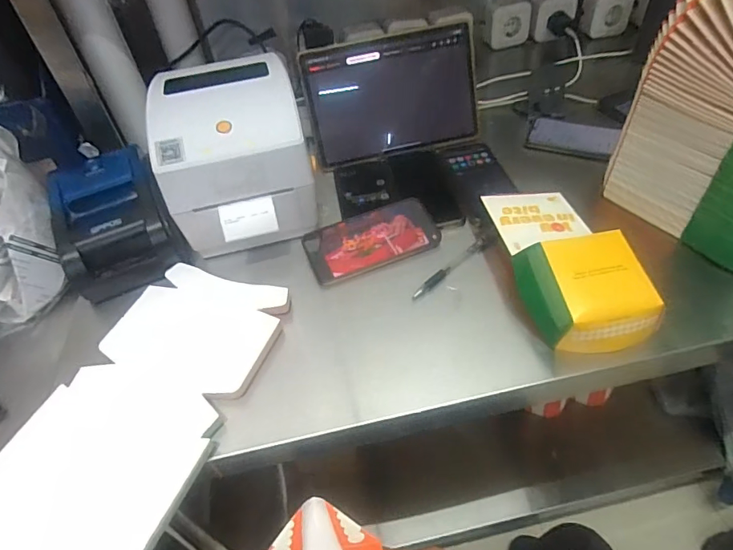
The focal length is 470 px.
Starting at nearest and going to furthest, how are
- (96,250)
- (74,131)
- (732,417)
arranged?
1. (96,250)
2. (74,131)
3. (732,417)

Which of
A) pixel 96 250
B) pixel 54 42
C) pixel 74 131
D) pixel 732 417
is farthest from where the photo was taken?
pixel 732 417

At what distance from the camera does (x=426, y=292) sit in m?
0.532

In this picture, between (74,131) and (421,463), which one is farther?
(421,463)

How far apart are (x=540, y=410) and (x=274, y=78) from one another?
0.915m

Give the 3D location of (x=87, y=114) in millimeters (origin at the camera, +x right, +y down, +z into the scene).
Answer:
(-403, -232, 681)

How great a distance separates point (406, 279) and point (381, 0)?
814mm

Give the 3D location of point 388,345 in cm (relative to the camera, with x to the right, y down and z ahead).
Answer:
(2.3, 7.5, 49.7)

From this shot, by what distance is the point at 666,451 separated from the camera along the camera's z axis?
1.027 m

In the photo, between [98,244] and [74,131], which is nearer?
[98,244]

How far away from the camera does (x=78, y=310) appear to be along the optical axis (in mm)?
589

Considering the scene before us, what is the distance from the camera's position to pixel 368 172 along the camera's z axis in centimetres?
68.1

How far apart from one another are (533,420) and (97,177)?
99.8 centimetres

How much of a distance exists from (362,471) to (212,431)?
706mm

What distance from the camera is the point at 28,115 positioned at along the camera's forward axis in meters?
0.635

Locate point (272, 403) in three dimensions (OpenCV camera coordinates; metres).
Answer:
(-0.094, 0.128, 0.471)

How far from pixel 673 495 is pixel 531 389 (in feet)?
2.827

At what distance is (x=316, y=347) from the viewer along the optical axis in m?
0.510

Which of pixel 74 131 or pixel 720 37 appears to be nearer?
pixel 720 37

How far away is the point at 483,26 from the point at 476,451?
0.931 meters

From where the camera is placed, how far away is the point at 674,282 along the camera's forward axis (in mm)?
557

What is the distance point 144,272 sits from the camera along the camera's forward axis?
0.570 m

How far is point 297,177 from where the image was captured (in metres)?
0.545
